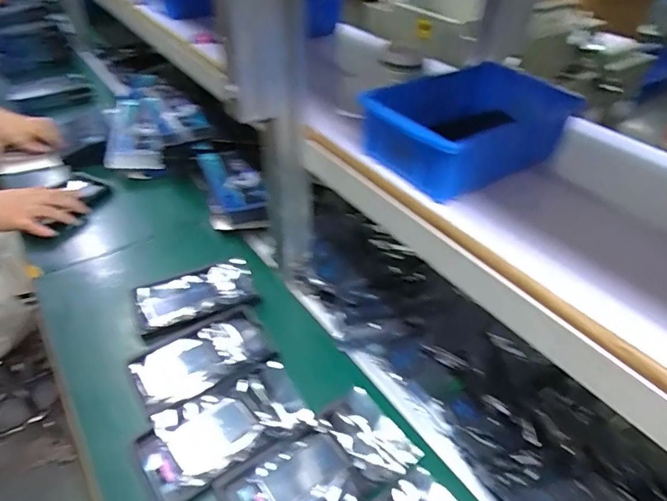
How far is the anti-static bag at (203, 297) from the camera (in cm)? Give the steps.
Opposite edges: (135, 315), (252, 279)
Actual size ≈ 16.6 cm
Size in pixels = √((252 − 135)² + (315 − 279)²) = 122 px
Focal length ≈ 460 px
Depth = focal length × actual size / size in pixels = 460 × 16.6 / 122 = 62.6 cm
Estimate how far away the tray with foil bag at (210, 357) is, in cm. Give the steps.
Opposite edges: (138, 390), (262, 330)
Actual size ≈ 16.4 cm
Size in pixels = √((262 − 138)² + (390 − 330)²) = 138 px
Depth = focal length × actual size / size in pixels = 460 × 16.4 / 138 = 54.7 cm
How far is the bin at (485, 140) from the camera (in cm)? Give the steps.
Opposite edges: (370, 156), (584, 100)
Actual size ≈ 22.5 cm
Size in pixels = √((584 − 370)² + (156 − 100)²) = 221 px
Depth = focal length × actual size / size in pixels = 460 × 22.5 / 221 = 46.8 cm
